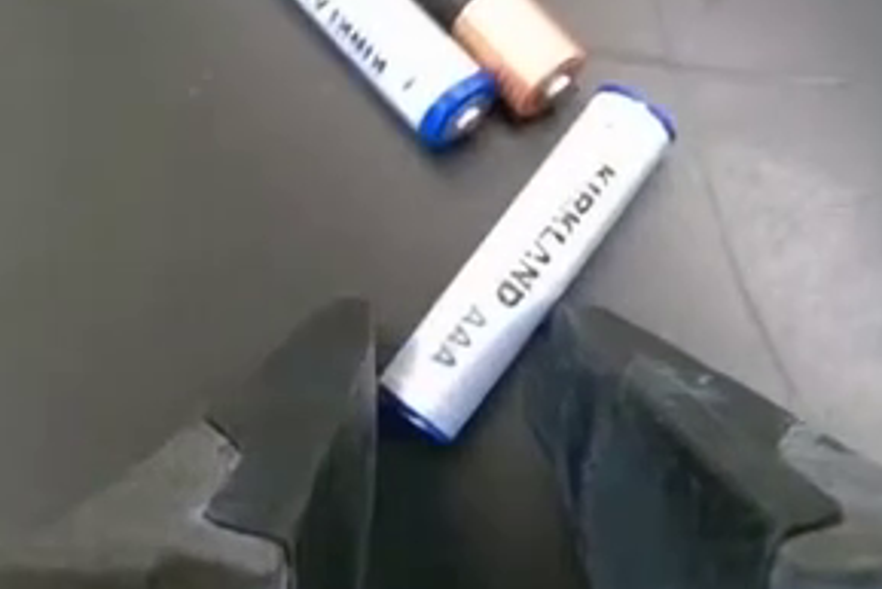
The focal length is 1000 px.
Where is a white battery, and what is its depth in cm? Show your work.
Location: (514, 276)
Endpoints: (408, 420), (647, 101)
Span in pixels = √((647 - 408)² + (420 - 101)²) = 399 px
Physical span ≈ 4.0 cm
Distance = focal length · physical span / span in pixels = 1000 · 4.0 / 399 = 10.0 cm
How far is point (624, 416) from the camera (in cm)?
8.2
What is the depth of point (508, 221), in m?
0.100
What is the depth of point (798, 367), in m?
0.094
